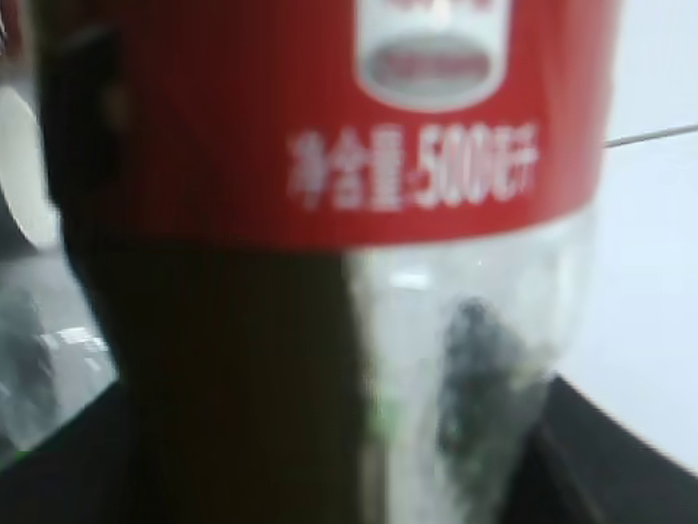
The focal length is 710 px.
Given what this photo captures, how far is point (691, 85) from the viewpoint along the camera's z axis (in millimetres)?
630

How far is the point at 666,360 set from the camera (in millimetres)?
651

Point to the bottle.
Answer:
(327, 185)

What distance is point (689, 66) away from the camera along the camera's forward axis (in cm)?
62.8

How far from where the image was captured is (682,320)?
25.59 inches

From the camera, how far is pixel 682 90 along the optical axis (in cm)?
63.0

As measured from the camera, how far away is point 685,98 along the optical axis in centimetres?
63.1
